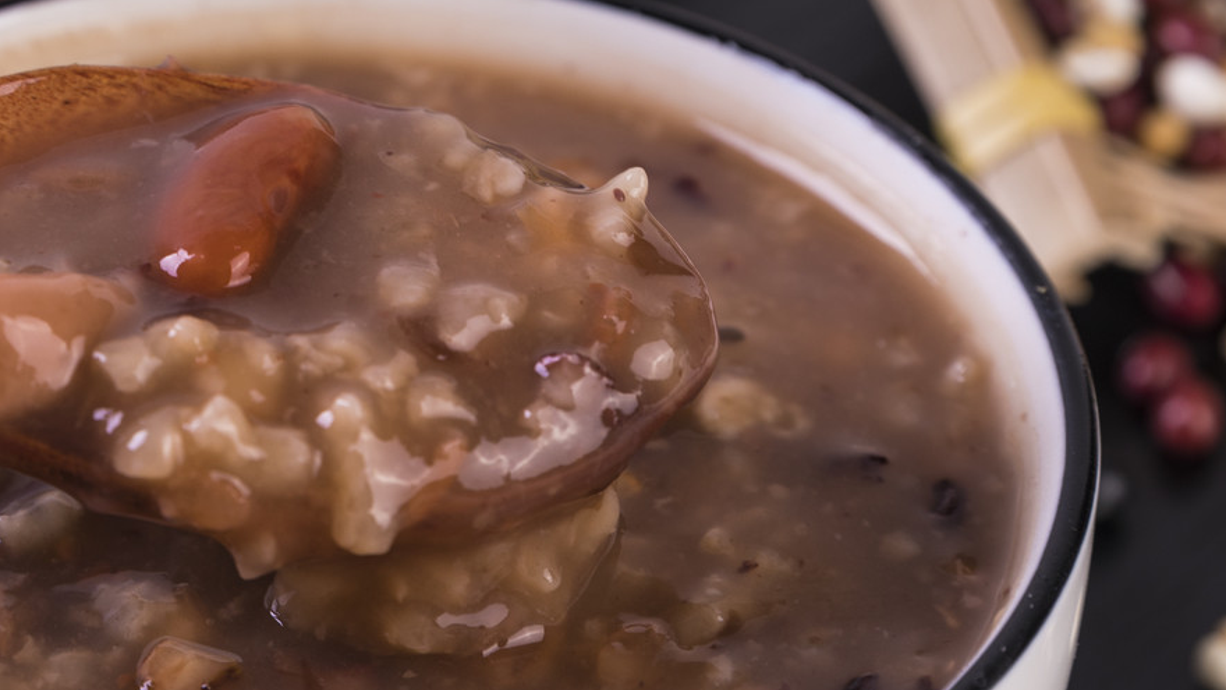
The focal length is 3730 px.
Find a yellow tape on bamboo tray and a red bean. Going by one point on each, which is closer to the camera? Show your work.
Yellow tape on bamboo tray: pixel (1010, 115), depth ≈ 37.8 cm
Red bean: pixel (243, 198), depth ≈ 27.9 cm
Depths: 27.9 < 37.8
Answer: red bean
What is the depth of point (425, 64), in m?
0.32
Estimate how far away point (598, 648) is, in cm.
27.1
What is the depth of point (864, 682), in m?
0.27
